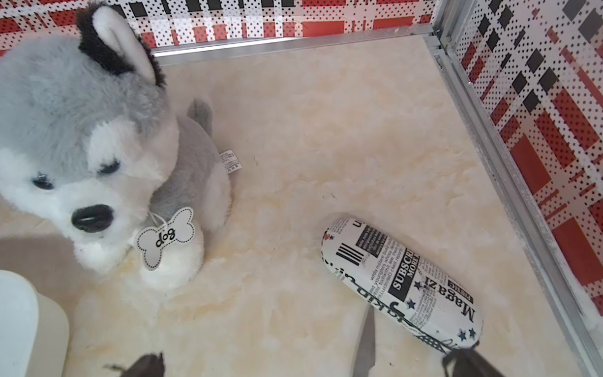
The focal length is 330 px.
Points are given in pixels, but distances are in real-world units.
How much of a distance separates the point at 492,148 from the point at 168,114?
1.334 feet

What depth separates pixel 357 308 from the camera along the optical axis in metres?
0.325

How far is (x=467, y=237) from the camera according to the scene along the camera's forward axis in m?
0.360

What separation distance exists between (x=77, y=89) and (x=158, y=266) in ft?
0.460

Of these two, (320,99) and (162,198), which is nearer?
(162,198)

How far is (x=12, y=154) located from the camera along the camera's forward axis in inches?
6.77

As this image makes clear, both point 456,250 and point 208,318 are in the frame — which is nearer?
point 208,318

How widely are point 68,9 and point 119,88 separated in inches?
16.21

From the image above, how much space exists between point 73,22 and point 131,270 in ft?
1.234

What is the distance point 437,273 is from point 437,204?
0.293ft

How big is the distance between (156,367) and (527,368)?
0.342 meters

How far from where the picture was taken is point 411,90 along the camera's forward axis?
0.461m

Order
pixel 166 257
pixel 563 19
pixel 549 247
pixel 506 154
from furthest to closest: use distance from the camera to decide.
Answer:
pixel 506 154
pixel 549 247
pixel 563 19
pixel 166 257

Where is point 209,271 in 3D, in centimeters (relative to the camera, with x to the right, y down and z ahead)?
(-9.5, 8.1, 34.3)

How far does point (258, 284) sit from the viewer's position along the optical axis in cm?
33.6

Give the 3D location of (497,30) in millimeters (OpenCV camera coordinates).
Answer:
(278, -208, 466)

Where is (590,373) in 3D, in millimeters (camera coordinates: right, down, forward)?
(270, 161, 304)

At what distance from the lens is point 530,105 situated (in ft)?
1.399

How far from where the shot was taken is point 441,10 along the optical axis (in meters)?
0.538

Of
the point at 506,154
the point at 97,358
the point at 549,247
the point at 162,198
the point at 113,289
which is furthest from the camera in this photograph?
the point at 506,154

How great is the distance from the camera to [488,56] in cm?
49.0

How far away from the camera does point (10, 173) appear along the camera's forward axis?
0.178 meters
